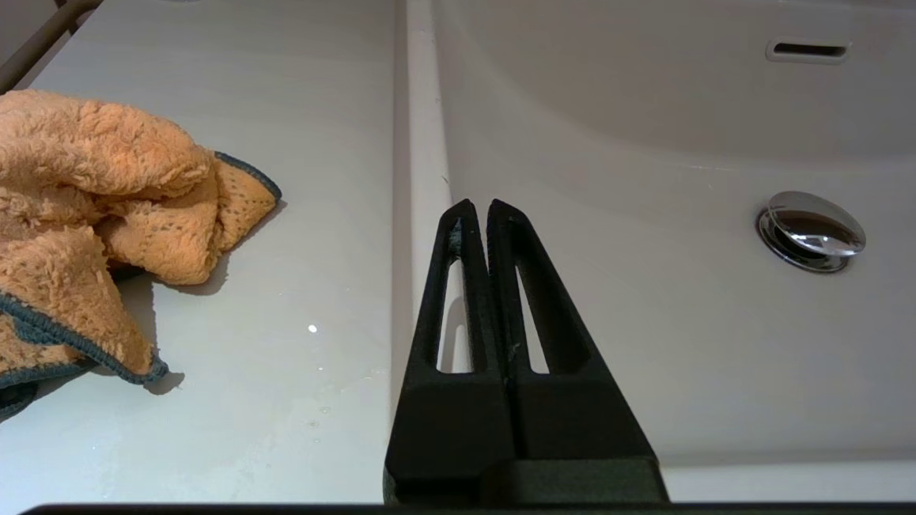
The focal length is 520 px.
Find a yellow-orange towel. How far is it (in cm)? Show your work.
Pixel: (81, 219)
Edges: (96, 100), (125, 380)
Size in the image = sqrt((125 - 96)^2 + (380 - 100)^2) = 281 px
True size: about 10.9 cm
Distance = focal length * true size / size in the image = 520 * 10.9 / 281 = 20.2 cm
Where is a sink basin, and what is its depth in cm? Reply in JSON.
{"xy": [641, 156], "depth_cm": 40.7}
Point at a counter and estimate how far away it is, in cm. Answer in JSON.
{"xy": [270, 148], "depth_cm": 29.8}
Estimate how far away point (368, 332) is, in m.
0.227
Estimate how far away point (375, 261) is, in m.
0.252
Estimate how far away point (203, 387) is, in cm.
20.4
